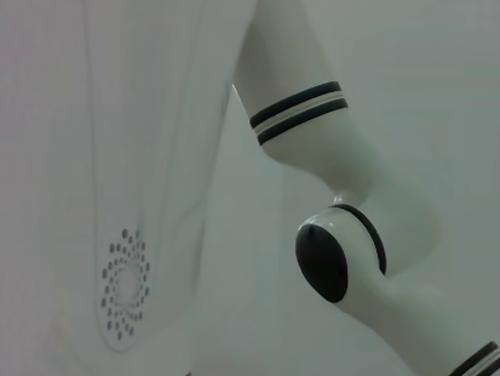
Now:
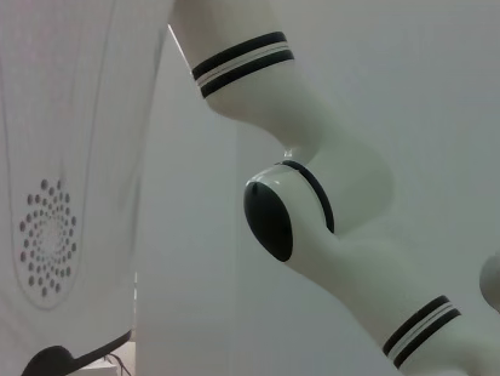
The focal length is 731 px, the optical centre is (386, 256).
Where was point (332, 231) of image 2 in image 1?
[384, 273]
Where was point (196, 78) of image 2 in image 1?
[254, 126]
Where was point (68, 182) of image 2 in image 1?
[145, 231]
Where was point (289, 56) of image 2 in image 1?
[344, 104]
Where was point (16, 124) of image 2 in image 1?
[103, 176]
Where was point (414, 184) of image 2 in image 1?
[454, 226]
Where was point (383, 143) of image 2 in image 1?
[423, 186]
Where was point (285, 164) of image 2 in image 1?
[338, 207]
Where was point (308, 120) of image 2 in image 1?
[359, 167]
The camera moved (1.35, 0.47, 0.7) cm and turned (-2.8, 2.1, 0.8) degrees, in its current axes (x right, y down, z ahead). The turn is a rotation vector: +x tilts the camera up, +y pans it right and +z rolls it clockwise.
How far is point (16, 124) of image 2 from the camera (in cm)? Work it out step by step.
Same point in image 1: (103, 176)
Lens distortion: small
Corrected for the turn = (103, 176) rotated by (2.8, -2.1, -0.8) degrees = (68, 142)
Shift in x = 68 - 16 = 52 px
Pixels from centre = 68 - 386 = -318 px
Depth = (focal length × move right - pixels from centre × move ahead) / shift = (731 × 1.35 - (-318) × 0.7) / 52 = (986.85 - (-222.6)) / 52 = 1209.45 / 52 = 23.3 cm
